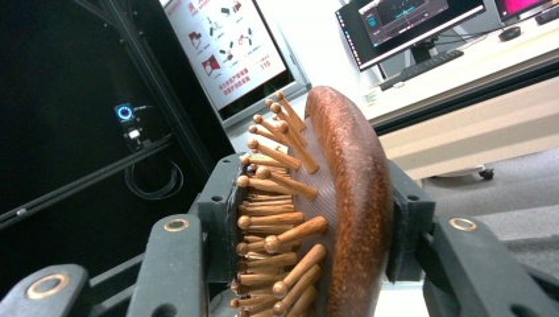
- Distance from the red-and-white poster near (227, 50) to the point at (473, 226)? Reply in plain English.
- Around 1.520 m.
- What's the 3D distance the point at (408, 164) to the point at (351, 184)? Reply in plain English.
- Straight line: 1.381 m.
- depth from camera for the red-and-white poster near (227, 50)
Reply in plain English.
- 1.450 m from the camera.
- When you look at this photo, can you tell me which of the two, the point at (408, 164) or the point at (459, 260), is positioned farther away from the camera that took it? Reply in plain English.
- The more distant is the point at (408, 164).
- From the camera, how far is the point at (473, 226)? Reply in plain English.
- About 0.072 m.
